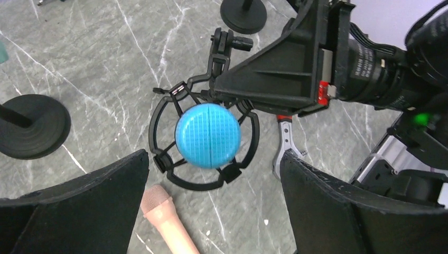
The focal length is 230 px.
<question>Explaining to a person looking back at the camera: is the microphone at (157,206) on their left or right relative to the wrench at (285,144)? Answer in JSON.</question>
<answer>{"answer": "right"}</answer>
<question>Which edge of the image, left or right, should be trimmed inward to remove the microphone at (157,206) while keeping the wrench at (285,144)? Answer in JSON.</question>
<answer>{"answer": "left"}</answer>
